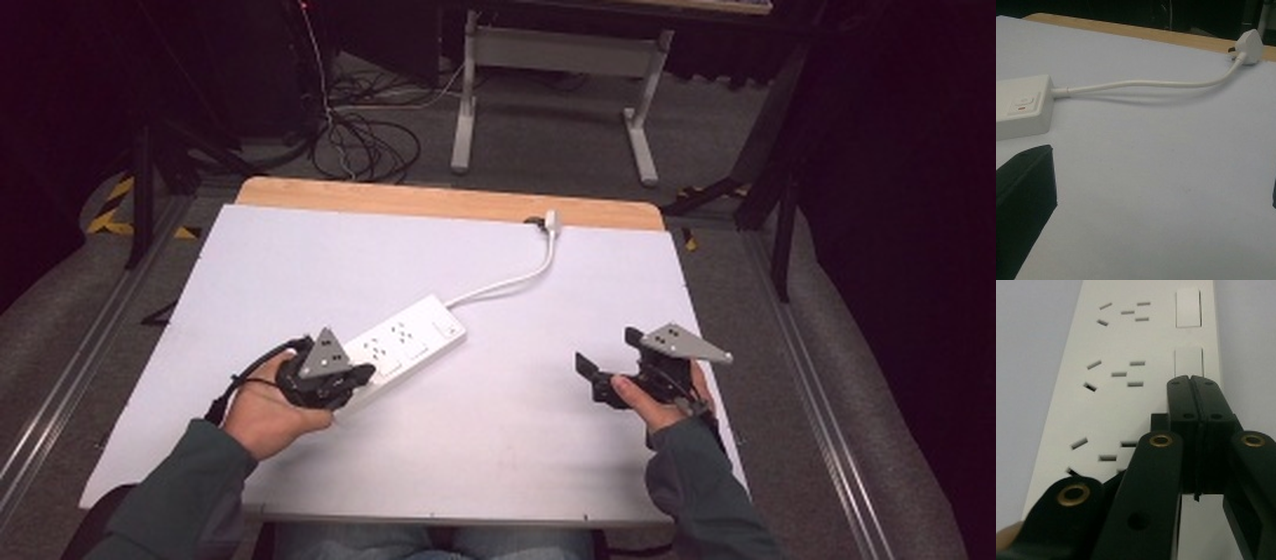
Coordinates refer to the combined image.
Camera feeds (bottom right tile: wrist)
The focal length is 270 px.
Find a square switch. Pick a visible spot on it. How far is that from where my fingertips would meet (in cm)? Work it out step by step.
Where the fingertips would meet: pixel (1194, 416), depth ≈ 11.2 cm
Square switch: pixel (1189, 363), depth ≈ 13.8 cm
Ahead = object depth − fingertip depth = 13.8 − 11.2 = 2.6 cm
Right of the fingertips ≈ 0.0 cm
Down from the fingertips ≈ -2.7 cm
Total distance = √(ahead² + right² + down²) = √(2.6² + 0.0² + (-2.7)²) = 3.7 cm
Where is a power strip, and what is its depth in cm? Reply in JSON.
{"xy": [1145, 374], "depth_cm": 14.0}
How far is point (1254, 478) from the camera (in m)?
0.064
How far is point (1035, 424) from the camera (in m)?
0.161
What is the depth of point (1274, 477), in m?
0.063
